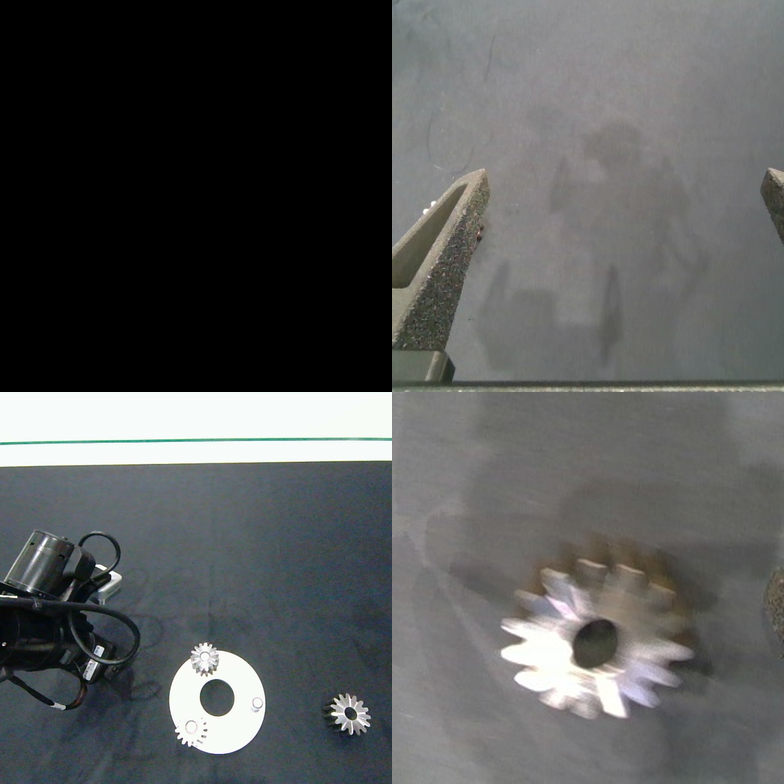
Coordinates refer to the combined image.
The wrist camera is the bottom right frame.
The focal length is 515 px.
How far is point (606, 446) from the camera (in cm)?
13.2
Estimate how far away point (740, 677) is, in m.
0.154
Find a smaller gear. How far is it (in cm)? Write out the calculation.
Position in the image: (596, 642)
Endpoints: (519, 663), (677, 613)
Span in the image = sqrt((677 - 519)^2 + (663 - 613)^2) = 166 px
True span ≈ 4.1 cm
Distance from the camera = focal length * true span / span in the image = 515 * 4.1 / 166 = 12.7 cm
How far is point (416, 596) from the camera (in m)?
0.154
